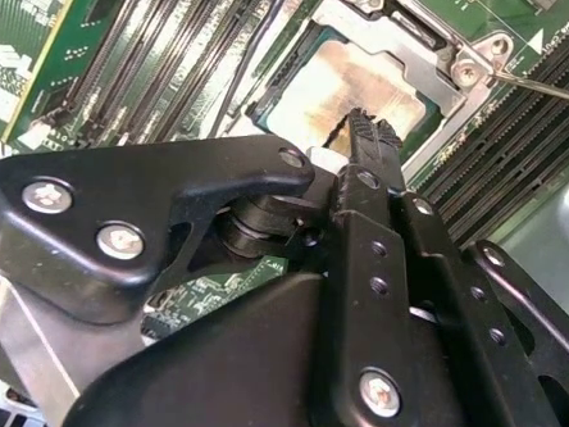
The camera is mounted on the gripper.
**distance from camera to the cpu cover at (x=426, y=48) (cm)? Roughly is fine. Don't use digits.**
Fifteen centimetres.

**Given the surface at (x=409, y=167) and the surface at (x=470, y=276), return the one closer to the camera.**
The surface at (x=470, y=276).

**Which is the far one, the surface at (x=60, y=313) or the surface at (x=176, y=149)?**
The surface at (x=176, y=149).

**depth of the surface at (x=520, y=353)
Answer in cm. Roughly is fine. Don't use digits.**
Eight centimetres.

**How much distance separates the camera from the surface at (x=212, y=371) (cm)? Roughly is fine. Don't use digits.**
Six centimetres.

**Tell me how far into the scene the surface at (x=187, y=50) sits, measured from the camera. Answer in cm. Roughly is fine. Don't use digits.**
Sixteen centimetres.

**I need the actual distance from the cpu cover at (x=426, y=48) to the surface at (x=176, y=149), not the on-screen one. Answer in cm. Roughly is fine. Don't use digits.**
Ten centimetres.

